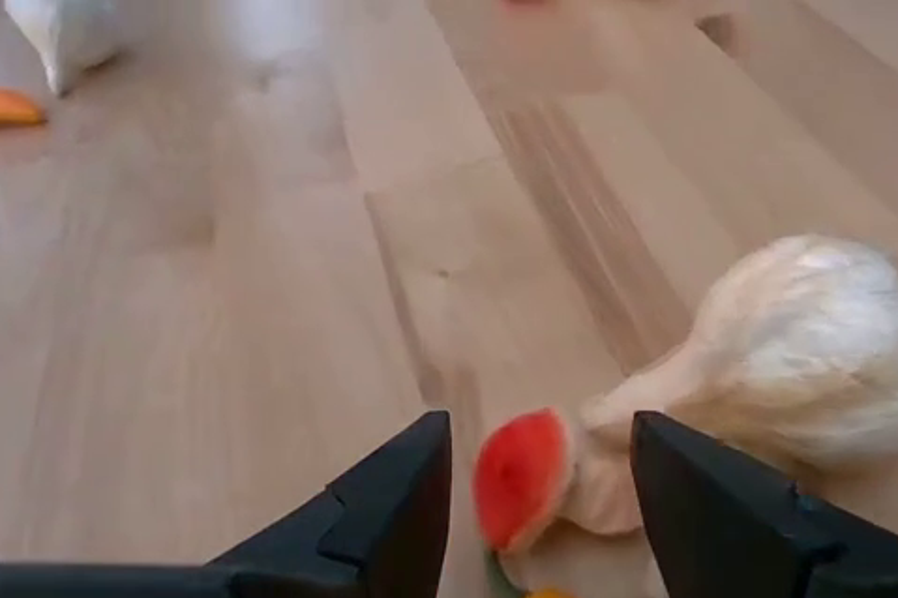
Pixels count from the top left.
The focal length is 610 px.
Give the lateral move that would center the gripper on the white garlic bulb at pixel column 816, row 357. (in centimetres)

About 4.5 centimetres right.

